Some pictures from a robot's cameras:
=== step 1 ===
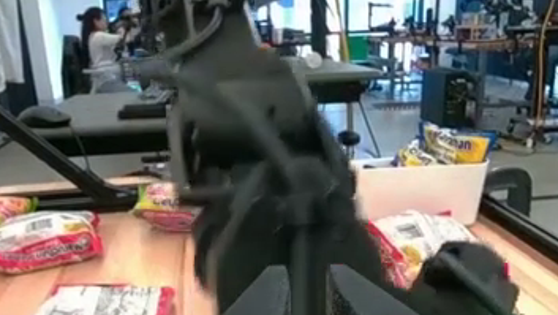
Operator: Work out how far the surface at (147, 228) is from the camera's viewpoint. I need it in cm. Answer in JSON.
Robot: {"answer_cm": 66.2}
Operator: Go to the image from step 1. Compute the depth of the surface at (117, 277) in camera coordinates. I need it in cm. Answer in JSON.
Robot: {"answer_cm": 53.1}
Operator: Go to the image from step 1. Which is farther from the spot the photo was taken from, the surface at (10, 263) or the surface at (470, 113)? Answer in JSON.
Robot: {"answer": "surface at (470, 113)"}
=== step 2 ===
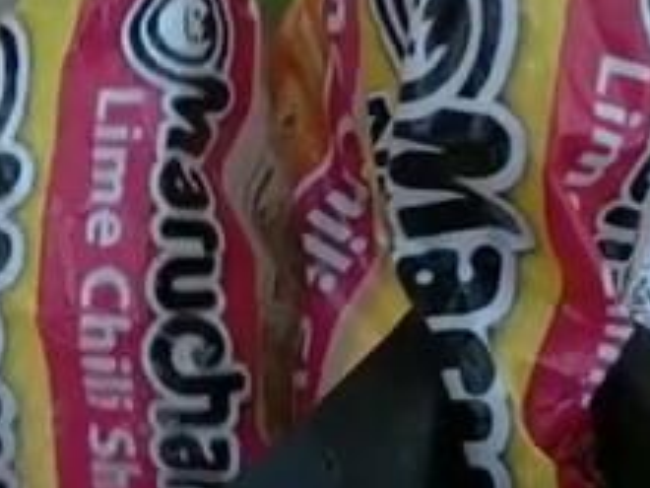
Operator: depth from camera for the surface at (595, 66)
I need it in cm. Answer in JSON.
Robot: {"answer_cm": 8.2}
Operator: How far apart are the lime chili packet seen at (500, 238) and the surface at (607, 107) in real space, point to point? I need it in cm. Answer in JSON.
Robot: {"answer_cm": 1.5}
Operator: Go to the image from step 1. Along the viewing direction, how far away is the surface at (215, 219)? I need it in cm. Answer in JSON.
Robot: {"answer_cm": 23.4}
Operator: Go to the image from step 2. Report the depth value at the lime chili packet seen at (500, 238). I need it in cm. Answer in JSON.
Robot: {"answer_cm": 8.6}
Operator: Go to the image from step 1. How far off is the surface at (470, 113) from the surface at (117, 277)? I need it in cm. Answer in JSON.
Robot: {"answer_cm": 450.4}
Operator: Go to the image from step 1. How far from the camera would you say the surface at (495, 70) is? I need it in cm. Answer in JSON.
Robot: {"answer_cm": 453.5}
